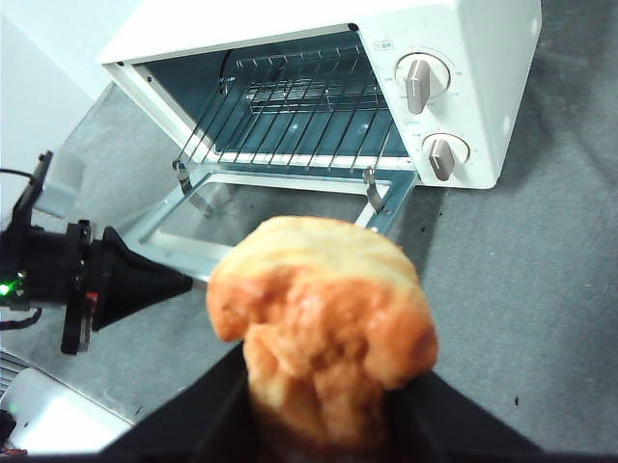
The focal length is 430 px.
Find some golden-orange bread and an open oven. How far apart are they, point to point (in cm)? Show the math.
Golden-orange bread: at (323, 323), depth ~ 7.8 cm
Open oven: at (483, 87), depth ~ 29.2 cm
Gap in the image plane ~ 15.7 cm
Depth gap = 29.2 - 7.8 = 21.4 cm
Total distance = sqrt(gap in the image plane**2 + depth gap**2) = sqrt(15.7**2 + 21.4**2) = 26.5 cm
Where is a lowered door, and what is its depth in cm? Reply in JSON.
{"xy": [233, 217], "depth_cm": 53.1}
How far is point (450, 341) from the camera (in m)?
0.341
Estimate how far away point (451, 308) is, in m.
0.355
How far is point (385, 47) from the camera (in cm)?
28.0
